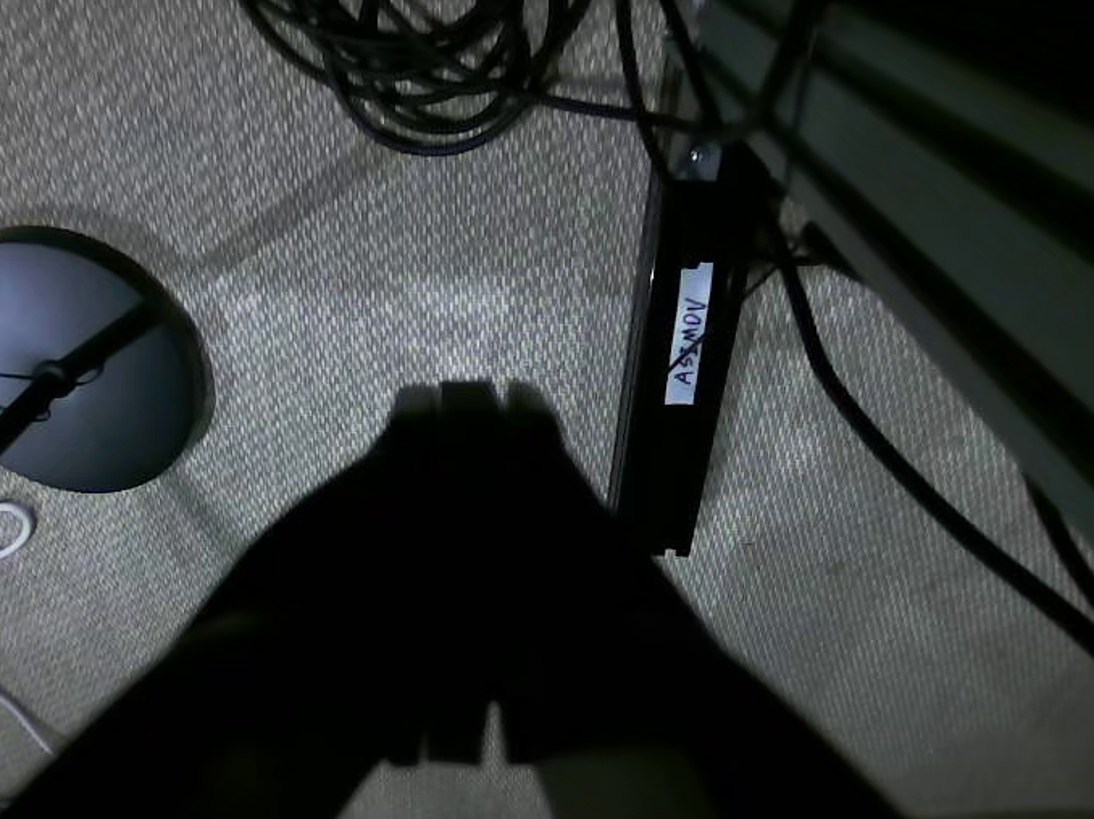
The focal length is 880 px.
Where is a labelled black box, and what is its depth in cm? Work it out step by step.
Location: (686, 340)
Endpoints: (630, 343), (728, 363)
Size in pixels = √((728 − 630)² + (363 − 343)²) = 100 px
True size ≈ 8.0 cm
Depth = focal length × true size ÷ size in pixels = 880 × 8.0 ÷ 100 = 70.4 cm
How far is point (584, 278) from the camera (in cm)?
69.3
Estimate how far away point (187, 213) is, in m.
0.694
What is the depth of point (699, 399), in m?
0.719
